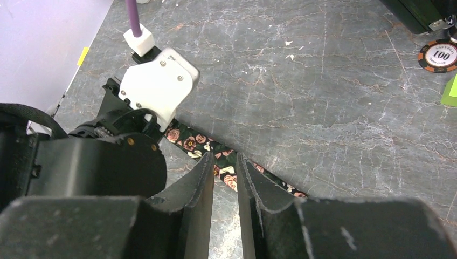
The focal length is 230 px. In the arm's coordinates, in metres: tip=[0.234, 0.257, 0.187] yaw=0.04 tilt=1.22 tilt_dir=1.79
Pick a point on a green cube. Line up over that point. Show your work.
Green cube: at (449, 94)
Spot straight below the gripper: (285, 178)
Gap right in the image ≈ 0.171 m
Gap up in the image ≈ 0.073 m
Image right, in the arm's axes = (cos(yaw), sin(yaw)) = (cos(0.04), sin(0.04)) = (0.999, 0.040)
Image up, in the arm's axes = (-sin(yaw), cos(yaw)) = (-0.040, 0.999)
Move = gap right × image right + gap up × image up = 0.171 × (0.999, 0.040) + 0.073 × (-0.040, 0.999) = (0.168, 0.080) m
New position = tip + move = (0.234, 0.257) + (0.168, 0.080) = (0.402, 0.337) m
Length of the move = √(0.168² + 0.080²) = 0.186 m
Lined up already (within 0.02 m)? 0.186 ≥ 0.02, so no
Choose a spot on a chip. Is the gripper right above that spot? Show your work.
Chip: at (437, 56)
Spot straight below the gripper: (285, 178)
Gap right in the image ≈ 0.177 m
Gap up in the image ≈ 0.126 m
Image right, in the arm's axes = (cos(yaw), sin(yaw)) = (cos(0.04), sin(0.04)) = (0.999, 0.040)
Image up, in the arm's axes = (-sin(yaw), cos(yaw)) = (-0.040, 0.999)
Move = gap right × image right + gap up × image up = 0.177 × (0.999, 0.040) + 0.126 × (-0.040, 0.999) = (0.172, 0.133) m
New position = tip + move = (0.234, 0.257) + (0.172, 0.133) = (0.406, 0.390) m
Length of the move = √(0.172² + 0.133²) = 0.217 m
Lined up (within 0.02 m)? 0.217 ≥ 0.02, so no
